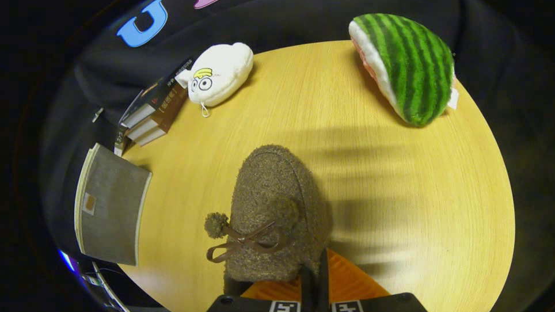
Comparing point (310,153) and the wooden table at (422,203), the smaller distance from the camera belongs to the wooden table at (422,203).
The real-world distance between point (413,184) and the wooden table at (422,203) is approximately 2.8 centimeters.
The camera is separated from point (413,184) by 16.8 centimeters.
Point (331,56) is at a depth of 37.9 centimeters.
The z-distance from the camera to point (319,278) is 8.5 centimeters.
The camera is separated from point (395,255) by 13.6 centimeters.
